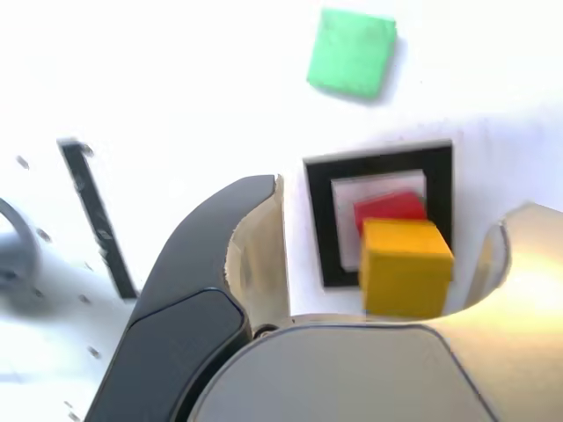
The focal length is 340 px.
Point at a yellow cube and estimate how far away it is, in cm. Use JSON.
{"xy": [407, 258], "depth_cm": 17.3}
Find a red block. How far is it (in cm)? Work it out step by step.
Location: (398, 206)
Opposite edges: (355, 219), (422, 202)
Apparent size = √((422 − 355)² + (219 − 202)²) = 69 px
Actual size ≈ 4.3 cm
Depth = focal length × actual size / apparent size = 340 × 4.3 / 69 = 21.2 cm
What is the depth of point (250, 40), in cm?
22.0
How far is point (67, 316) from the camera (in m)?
0.343
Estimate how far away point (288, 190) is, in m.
0.252
